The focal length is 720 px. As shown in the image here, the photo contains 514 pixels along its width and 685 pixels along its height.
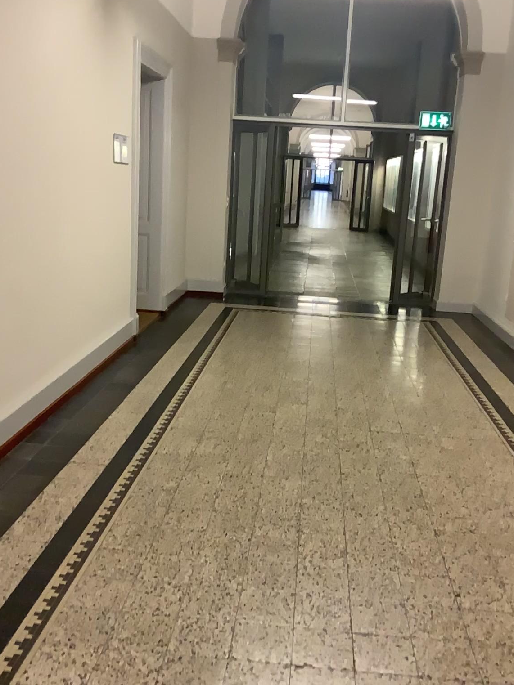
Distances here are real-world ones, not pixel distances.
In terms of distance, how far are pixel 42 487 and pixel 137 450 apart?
0.63m

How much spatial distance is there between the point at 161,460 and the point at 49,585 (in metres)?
1.21

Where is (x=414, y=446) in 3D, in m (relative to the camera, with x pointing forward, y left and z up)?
(4.20, -0.92, -0.61)

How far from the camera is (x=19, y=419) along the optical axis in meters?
3.94

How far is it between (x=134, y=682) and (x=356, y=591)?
3.00 feet

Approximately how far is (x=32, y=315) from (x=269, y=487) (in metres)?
1.64

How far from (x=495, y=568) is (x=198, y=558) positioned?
1198mm

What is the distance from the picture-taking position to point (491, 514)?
3388mm

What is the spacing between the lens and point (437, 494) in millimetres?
3580

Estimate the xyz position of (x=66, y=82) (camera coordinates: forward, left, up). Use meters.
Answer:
(4.32, 1.15, 1.57)

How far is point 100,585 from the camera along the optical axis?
105 inches

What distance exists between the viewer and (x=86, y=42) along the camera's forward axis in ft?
15.4

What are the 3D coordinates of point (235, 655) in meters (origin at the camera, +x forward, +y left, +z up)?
(2.32, 0.07, -1.00)

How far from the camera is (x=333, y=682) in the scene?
2.22 m

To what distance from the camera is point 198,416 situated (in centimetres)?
449

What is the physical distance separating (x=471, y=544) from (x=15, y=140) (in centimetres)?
291

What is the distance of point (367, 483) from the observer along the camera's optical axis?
3.66 m

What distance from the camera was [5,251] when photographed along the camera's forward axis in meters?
3.61
